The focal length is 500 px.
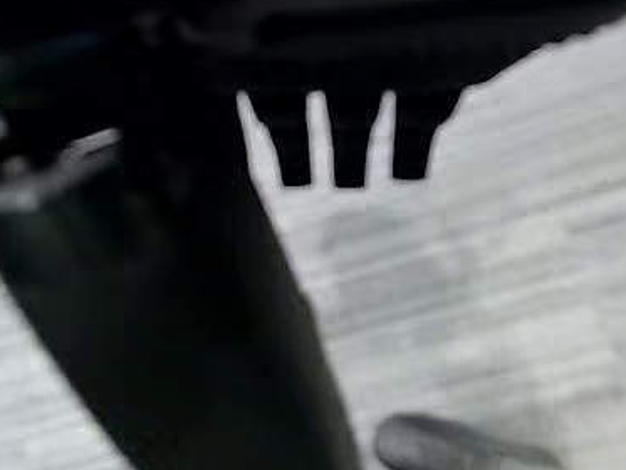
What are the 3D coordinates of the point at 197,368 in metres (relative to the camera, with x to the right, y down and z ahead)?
(-0.014, 0.016, 0.065)

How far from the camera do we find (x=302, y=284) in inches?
23.88

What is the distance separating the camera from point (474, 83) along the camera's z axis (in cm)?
7.4

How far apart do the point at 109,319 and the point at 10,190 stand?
1.8 cm

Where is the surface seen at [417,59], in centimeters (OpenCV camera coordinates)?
(1.4, -2.3, 6.4)

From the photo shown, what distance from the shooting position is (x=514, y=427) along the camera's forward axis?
0.534 metres

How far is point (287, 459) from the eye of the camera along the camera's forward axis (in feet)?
0.250

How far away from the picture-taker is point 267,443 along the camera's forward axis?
74mm

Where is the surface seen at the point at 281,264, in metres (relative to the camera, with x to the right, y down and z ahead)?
(-0.004, 0.004, 0.073)

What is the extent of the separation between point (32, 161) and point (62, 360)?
0.077ft

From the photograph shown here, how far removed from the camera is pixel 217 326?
6.3 centimetres

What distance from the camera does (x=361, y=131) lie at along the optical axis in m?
0.129

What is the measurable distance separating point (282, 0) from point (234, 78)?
1.7cm

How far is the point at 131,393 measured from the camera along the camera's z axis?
0.214 feet

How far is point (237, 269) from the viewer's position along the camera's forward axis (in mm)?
63

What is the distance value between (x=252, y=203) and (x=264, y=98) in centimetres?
4.0

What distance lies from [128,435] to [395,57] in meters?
0.061
